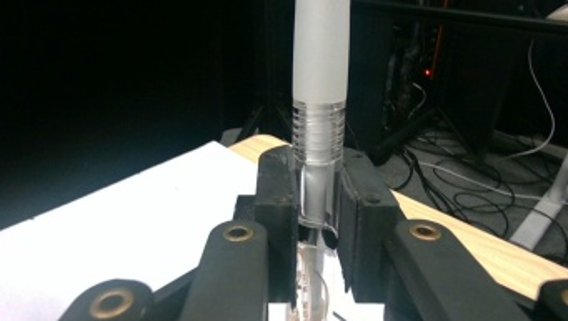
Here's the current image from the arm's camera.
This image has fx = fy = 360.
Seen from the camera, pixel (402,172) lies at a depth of 5 feet.
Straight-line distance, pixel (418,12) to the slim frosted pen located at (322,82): 3 feet.
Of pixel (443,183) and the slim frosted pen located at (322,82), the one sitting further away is pixel (443,183).
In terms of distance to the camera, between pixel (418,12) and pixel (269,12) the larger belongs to pixel (269,12).
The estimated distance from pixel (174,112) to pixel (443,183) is 3 feet.
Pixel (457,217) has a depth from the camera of 4 feet.
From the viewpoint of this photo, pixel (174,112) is 3 feet away.
